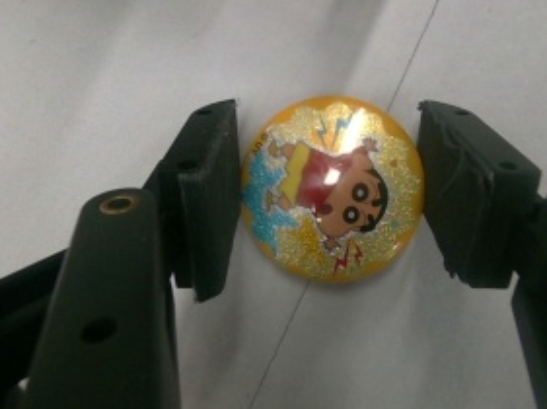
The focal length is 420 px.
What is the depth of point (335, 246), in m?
0.090
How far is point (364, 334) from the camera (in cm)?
10.4
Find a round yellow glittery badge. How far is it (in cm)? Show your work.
Pixel: (331, 170)
Opposite edges: (332, 96), (332, 281)
Span in pixels = 281 - 96 = 185 px
Physical span ≈ 4.0 cm
Distance = focal length · physical span / span in pixels = 420 · 4.0 / 185 = 9.1 cm
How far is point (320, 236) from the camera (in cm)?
9.0
